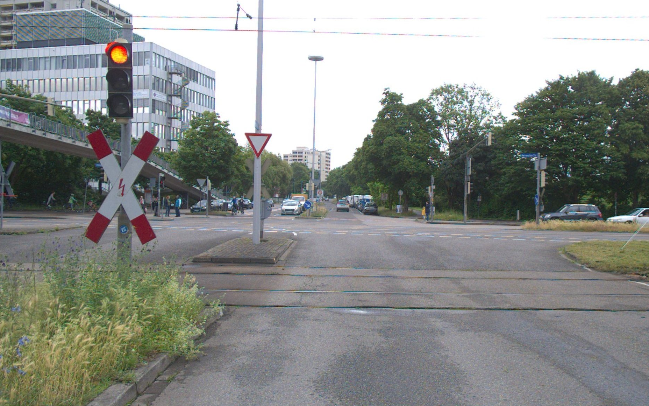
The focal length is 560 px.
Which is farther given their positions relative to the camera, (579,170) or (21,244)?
(579,170)

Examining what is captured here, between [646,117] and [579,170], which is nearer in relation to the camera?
[646,117]

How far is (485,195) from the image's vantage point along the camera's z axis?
205 feet

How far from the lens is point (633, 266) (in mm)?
14172

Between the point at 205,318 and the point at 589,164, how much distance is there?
51.3m

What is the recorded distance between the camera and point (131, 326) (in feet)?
16.7

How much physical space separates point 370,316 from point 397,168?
5815cm

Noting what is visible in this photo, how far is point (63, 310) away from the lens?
517cm

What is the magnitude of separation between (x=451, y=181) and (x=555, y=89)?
13804 millimetres

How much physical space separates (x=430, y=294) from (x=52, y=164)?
55.6 meters

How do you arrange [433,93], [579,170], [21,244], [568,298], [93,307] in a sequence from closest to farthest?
[93,307] < [568,298] < [21,244] < [579,170] < [433,93]

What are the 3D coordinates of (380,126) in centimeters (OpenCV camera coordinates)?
(668, -862, 6690)

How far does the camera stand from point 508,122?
58591 millimetres

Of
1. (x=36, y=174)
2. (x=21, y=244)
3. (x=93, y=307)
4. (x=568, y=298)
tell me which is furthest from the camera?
(x=36, y=174)

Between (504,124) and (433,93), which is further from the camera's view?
(433,93)

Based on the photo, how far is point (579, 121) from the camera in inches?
2200

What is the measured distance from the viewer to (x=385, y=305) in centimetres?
838

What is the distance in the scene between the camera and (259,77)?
56.6 feet

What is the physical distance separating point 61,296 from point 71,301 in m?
0.10

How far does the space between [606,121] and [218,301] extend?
53.0 metres

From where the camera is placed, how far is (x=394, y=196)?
77.6 meters

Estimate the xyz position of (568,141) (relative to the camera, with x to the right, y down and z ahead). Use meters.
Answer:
(23.21, -5.57, 53.30)

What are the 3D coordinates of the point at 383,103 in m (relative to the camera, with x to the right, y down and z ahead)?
(7.09, -11.46, 67.95)
